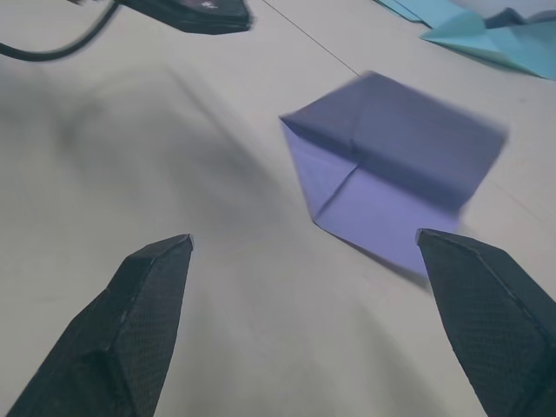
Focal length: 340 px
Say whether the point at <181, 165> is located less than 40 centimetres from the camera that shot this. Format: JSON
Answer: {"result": true}
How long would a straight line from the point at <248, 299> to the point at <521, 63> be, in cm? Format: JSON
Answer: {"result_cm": 49}
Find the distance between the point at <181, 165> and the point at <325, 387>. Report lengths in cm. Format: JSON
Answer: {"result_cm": 15}
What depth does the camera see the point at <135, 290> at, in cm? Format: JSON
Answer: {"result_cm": 7}
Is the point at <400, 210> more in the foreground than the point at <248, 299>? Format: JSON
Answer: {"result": false}
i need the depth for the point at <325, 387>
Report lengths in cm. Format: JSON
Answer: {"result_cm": 14}
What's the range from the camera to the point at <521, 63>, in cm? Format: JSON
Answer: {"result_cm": 44}
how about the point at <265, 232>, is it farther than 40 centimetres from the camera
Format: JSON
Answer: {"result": false}
